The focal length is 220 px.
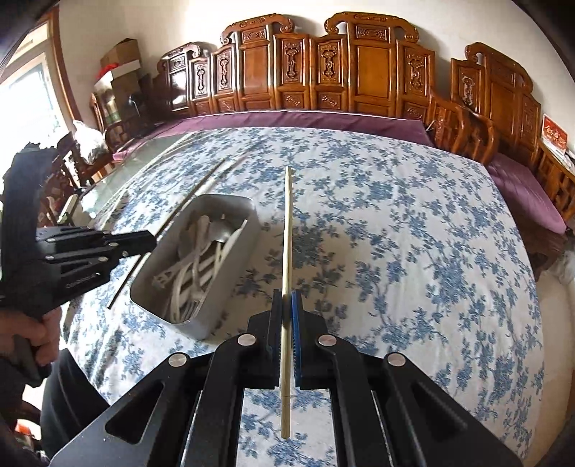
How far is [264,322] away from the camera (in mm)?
94

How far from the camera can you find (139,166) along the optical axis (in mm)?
627

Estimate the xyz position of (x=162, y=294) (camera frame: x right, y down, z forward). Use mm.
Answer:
(-166, 70, 258)

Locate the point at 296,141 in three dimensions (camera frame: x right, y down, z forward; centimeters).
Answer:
(2.8, -27.1, 55.1)

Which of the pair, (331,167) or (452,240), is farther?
(331,167)

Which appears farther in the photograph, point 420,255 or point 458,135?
point 458,135

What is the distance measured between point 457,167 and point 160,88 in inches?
81.79

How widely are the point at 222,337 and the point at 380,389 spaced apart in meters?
0.22

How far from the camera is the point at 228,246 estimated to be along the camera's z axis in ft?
1.03

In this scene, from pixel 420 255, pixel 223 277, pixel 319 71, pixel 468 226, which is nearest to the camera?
pixel 223 277

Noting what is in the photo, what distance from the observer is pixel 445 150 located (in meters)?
0.65

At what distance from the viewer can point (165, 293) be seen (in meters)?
0.26

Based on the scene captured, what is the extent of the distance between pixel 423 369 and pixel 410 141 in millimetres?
873

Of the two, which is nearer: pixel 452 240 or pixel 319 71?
pixel 452 240

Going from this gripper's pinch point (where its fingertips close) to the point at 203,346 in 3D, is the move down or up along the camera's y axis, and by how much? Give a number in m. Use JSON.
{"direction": "down", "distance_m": 0.089}

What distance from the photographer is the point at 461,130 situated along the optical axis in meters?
0.46

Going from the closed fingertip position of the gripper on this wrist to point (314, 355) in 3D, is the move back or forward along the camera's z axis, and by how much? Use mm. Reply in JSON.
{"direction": "back", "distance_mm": 55}

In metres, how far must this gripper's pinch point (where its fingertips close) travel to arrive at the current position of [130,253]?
0.14

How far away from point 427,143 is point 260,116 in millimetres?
860

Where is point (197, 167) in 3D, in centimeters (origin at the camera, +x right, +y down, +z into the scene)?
(-23.3, -19.5, 52.3)

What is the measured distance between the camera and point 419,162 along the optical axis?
1.463ft

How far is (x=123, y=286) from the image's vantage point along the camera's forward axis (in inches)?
11.85

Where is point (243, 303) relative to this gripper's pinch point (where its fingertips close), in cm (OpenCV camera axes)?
(-5.5, 4.0, 14.0)

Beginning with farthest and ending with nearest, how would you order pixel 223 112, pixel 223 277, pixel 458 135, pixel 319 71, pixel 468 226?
pixel 223 112
pixel 319 71
pixel 458 135
pixel 468 226
pixel 223 277

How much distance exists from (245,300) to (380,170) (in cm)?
37.7

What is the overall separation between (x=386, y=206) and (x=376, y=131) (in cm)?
66.2

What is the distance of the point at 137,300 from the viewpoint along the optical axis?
236 millimetres
